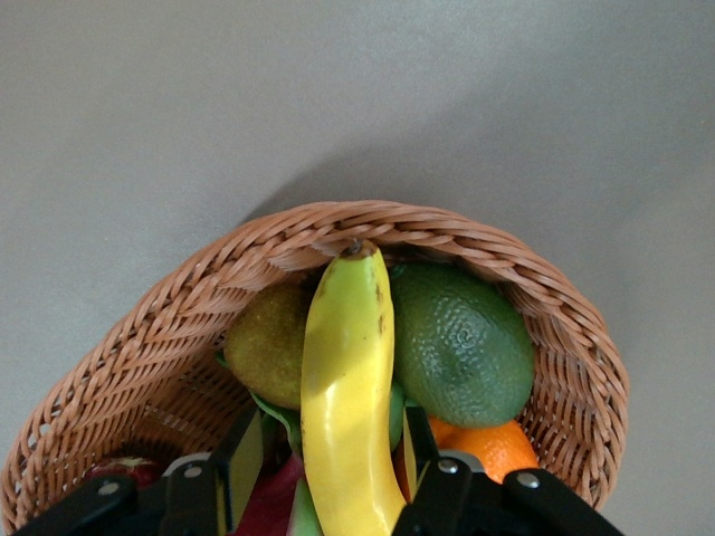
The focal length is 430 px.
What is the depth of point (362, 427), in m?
0.157
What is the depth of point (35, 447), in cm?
19.6
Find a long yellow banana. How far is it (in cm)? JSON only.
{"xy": [344, 391], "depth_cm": 15.5}
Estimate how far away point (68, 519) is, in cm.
9.4
